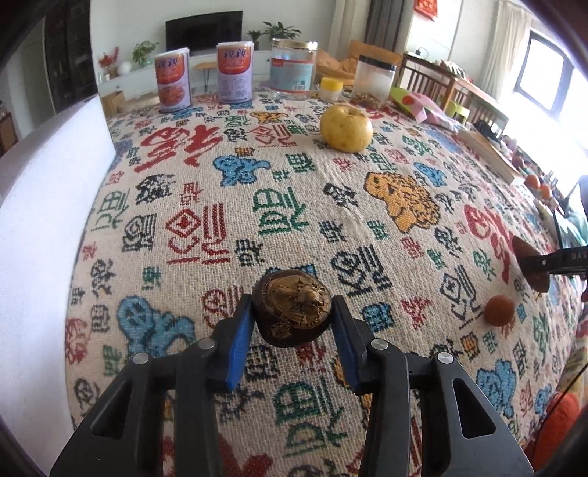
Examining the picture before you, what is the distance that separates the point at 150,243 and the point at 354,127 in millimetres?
240

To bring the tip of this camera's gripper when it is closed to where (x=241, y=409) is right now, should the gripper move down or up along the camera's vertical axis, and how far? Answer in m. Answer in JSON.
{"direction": "down", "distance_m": 0.059}

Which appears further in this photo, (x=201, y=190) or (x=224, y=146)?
(x=224, y=146)

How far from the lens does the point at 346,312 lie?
0.098 meters

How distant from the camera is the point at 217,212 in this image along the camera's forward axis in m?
0.183

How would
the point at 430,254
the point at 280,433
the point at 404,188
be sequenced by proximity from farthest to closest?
the point at 404,188, the point at 430,254, the point at 280,433

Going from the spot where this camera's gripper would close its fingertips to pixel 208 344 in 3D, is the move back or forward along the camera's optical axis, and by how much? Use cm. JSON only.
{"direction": "back", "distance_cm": 5.7}

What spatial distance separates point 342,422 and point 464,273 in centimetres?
17.0

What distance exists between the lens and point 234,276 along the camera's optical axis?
5.90 inches

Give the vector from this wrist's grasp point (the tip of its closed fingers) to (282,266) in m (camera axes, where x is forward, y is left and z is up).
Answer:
(0.028, 0.006, 0.018)

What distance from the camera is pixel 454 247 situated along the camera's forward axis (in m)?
0.188

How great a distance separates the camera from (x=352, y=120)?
22.9 centimetres

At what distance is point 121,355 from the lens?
0.104m

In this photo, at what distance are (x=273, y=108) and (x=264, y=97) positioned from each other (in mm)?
67

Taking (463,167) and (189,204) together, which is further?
(463,167)

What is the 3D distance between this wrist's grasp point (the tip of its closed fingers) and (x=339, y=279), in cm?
4.4

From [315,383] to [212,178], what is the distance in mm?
197

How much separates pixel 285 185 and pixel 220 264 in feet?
0.329

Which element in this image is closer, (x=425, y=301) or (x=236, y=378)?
(x=236, y=378)

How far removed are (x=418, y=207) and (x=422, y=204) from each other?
0.035 ft

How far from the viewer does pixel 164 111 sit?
319 millimetres

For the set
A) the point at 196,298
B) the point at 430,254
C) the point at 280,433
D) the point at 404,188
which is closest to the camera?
the point at 280,433

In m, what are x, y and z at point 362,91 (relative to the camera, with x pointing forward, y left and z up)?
(0.393, -0.153, 0.326)

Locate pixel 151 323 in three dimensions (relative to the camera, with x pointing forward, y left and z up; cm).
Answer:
(12.2, 9.2, -5.3)

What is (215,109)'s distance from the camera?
32.1 centimetres

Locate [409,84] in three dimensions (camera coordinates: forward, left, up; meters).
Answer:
(1.613, -1.179, 1.570)

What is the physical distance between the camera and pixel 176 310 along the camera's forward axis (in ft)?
0.427
